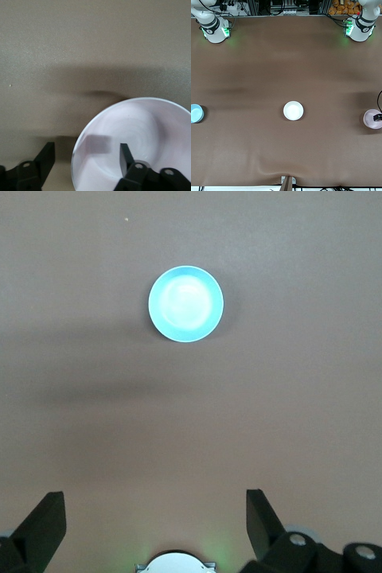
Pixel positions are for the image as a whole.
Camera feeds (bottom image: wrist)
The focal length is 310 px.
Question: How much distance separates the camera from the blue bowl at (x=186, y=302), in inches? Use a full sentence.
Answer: The camera is separated from the blue bowl at (x=186, y=302) by 20.7 inches.

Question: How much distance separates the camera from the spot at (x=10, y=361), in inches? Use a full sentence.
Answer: The camera is separated from the spot at (x=10, y=361) by 21.9 inches.

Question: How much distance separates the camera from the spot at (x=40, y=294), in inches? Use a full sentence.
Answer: The camera is separated from the spot at (x=40, y=294) by 20.5 inches.

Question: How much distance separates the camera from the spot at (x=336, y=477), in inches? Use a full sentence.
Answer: The camera is separated from the spot at (x=336, y=477) by 25.5 inches.

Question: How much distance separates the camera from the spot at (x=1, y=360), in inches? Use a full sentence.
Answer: The camera is separated from the spot at (x=1, y=360) by 21.9 inches.

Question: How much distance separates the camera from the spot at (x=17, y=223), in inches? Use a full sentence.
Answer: The camera is separated from the spot at (x=17, y=223) by 19.1 inches.

